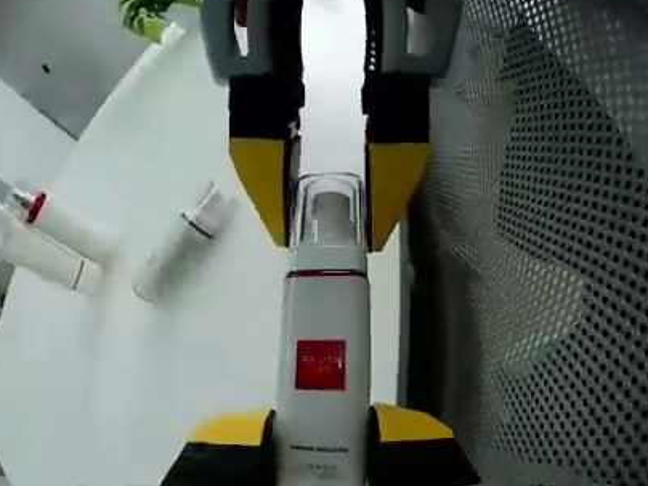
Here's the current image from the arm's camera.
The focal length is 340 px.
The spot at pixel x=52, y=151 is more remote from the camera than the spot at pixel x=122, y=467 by 188 centimetres.
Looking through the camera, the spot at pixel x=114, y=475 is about 21 centimetres away.
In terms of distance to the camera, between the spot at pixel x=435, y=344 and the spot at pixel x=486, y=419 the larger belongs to the spot at pixel x=435, y=344.
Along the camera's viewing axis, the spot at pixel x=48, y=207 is 30 centimetres out.
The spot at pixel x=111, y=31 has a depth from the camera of 200 centimetres.
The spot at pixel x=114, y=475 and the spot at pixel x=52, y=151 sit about 298 centimetres from each other.
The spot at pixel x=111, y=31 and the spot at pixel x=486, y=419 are 322 centimetres apart.
